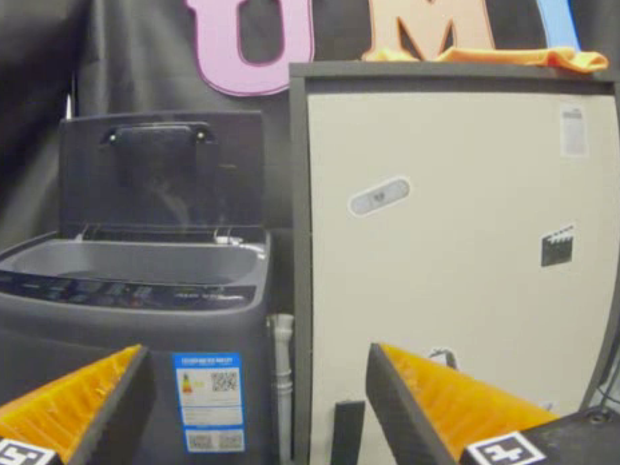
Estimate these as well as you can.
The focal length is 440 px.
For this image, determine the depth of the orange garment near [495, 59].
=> 357 millimetres.
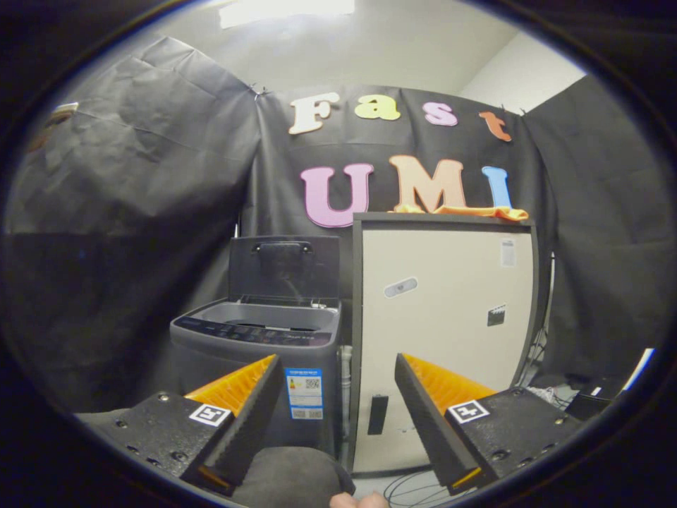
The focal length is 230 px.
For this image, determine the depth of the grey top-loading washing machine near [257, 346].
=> 353 millimetres.
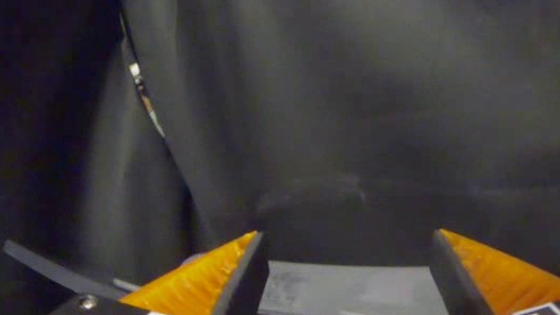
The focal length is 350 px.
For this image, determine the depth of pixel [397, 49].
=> 323 millimetres.
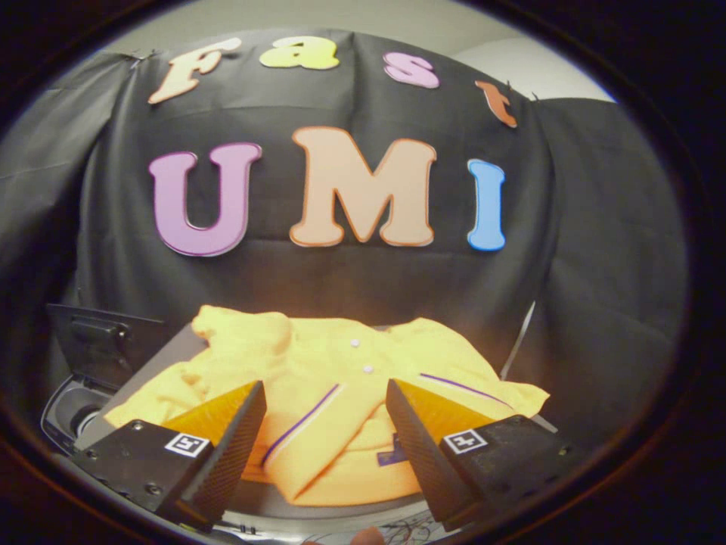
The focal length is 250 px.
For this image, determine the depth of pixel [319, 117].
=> 450 millimetres.
